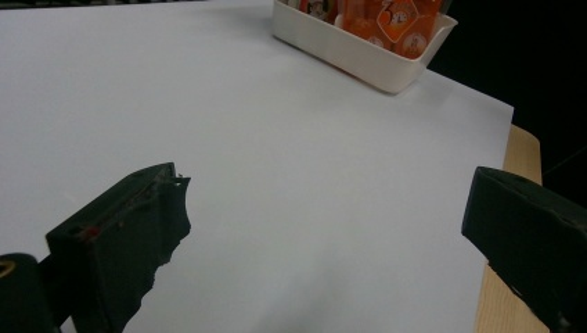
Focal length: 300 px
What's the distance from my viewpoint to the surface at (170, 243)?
The surface at (170, 243) sits about 0.081 metres away.
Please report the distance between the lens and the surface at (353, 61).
Approximately 0.389 metres.
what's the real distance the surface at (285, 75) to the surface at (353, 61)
Around 0.096 metres.
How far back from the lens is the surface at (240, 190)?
Close to 0.206 metres.
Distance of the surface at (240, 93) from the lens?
It's about 0.303 metres away.
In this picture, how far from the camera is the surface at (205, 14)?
The camera is 0.451 metres from the surface at (205, 14).
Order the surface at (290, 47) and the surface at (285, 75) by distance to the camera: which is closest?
It's the surface at (285, 75).
